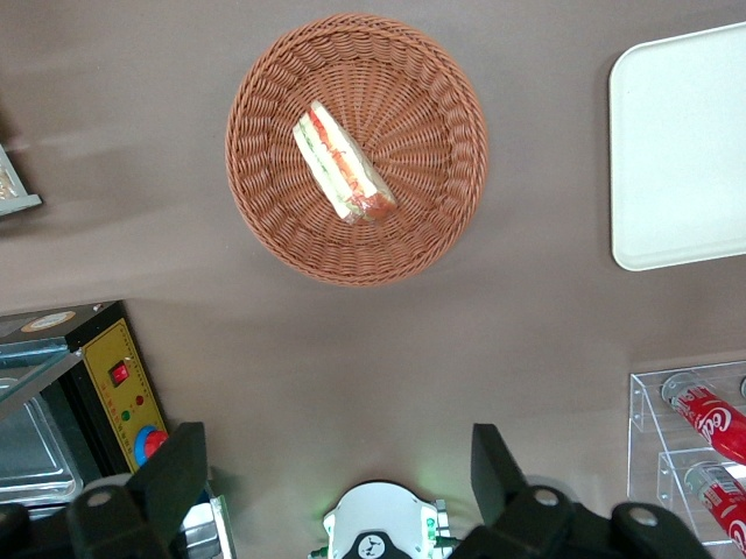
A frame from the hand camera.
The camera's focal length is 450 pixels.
Tell me the x, y, z offset in m from the gripper's fingertips to the sandwich, along camera axes x right, y down, z forward.
(-0.005, -0.142, 0.282)
